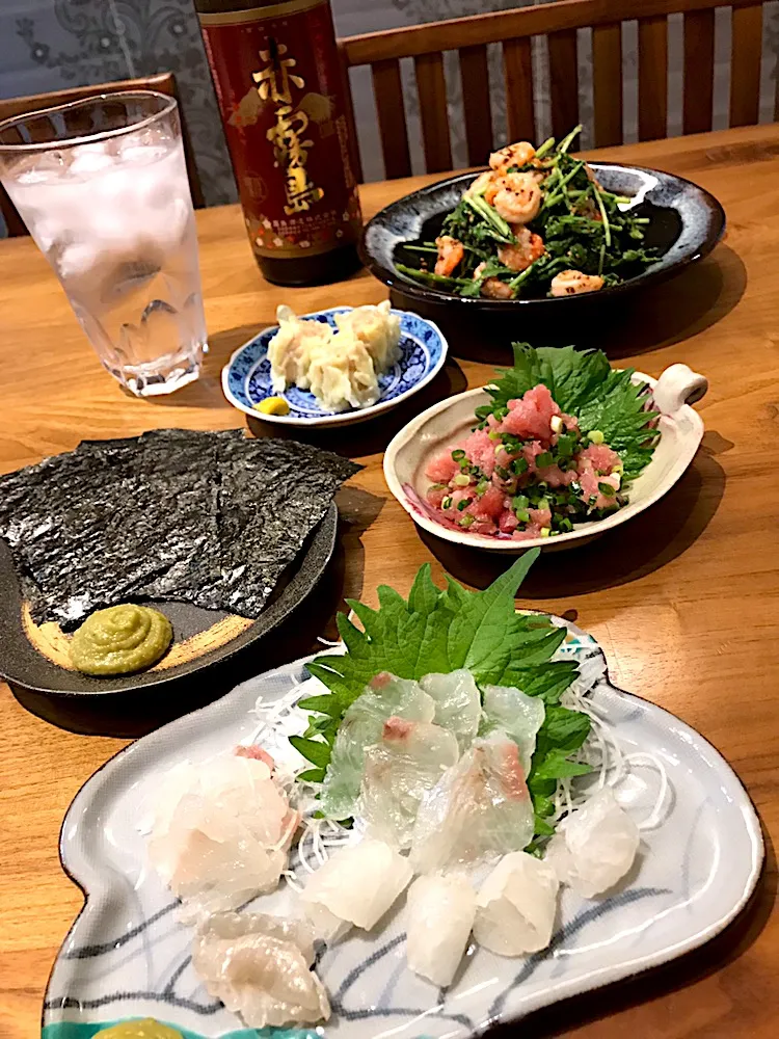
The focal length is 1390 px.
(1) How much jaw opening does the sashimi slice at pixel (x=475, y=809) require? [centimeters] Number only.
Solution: 3.9
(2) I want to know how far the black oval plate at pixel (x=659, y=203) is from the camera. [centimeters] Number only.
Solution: 83.4
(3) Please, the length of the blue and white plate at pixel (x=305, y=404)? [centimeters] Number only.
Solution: 12.1
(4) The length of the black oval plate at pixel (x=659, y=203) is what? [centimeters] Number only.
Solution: 21.7
